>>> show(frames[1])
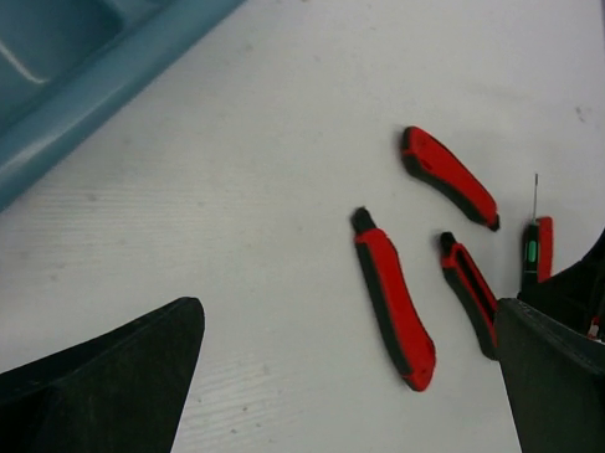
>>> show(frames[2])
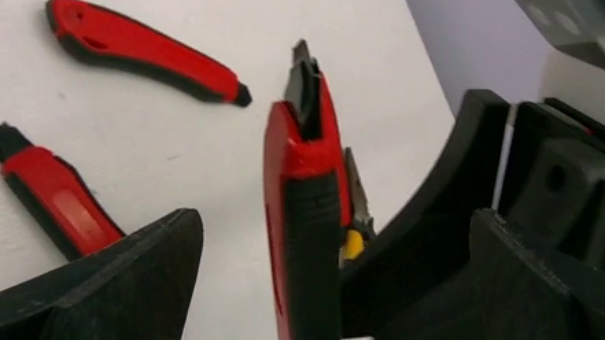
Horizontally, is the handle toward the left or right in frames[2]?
left
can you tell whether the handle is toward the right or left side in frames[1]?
right
